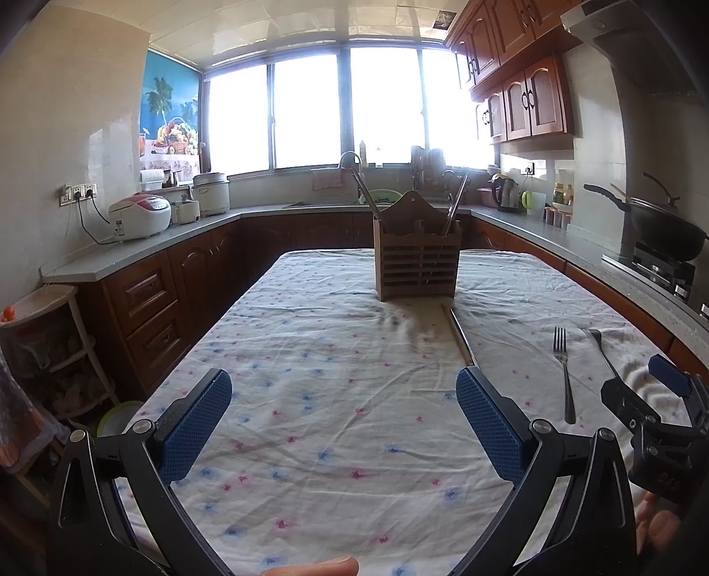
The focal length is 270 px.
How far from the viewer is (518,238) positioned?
0.914 m

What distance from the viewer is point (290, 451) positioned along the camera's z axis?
197 mm

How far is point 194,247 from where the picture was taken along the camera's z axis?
3.832 feet

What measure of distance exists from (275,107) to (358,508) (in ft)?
8.550

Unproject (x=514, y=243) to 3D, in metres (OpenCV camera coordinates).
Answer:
(0.713, -0.193, 0.951)

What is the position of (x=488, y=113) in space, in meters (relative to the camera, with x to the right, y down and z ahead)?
(1.031, -1.239, 1.410)

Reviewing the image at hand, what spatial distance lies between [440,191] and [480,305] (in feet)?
5.258

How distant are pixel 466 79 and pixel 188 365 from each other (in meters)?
2.292

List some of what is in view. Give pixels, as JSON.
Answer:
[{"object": "wok", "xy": [664, 230]}]

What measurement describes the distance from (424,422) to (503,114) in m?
1.844

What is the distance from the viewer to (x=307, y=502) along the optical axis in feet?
0.501

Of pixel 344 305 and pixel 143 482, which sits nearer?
pixel 143 482

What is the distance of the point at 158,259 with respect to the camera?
91.7 cm

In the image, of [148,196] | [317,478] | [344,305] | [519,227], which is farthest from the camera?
[148,196]

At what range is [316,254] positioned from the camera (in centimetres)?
75.6

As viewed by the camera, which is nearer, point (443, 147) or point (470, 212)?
point (470, 212)

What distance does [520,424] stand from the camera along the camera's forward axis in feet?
0.208

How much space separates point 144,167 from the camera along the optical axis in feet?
4.572
